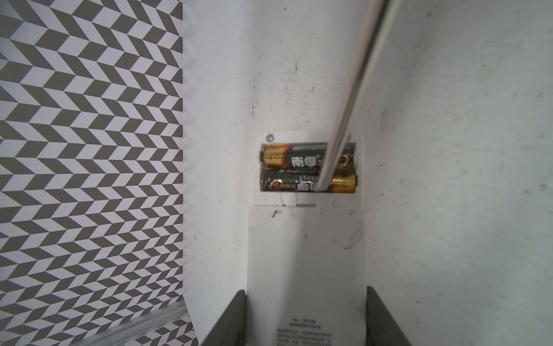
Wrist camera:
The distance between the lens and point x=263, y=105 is 0.182 m.
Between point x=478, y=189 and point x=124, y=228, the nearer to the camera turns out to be point x=478, y=189.
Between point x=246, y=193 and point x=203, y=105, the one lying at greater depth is point x=203, y=105.
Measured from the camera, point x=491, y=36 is 0.070 m away.
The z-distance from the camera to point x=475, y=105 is 0.075 m.
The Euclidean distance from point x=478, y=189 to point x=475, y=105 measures 0.030 m.
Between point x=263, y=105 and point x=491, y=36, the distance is 0.150 m.
